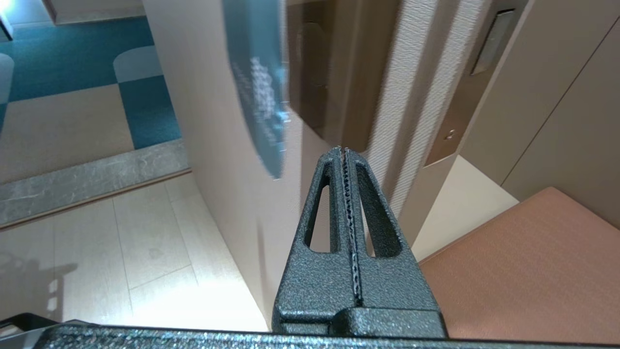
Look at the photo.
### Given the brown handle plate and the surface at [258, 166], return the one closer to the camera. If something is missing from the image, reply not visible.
The brown handle plate.

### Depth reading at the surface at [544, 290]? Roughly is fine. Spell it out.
Forty-nine centimetres.

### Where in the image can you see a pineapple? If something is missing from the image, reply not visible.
not visible

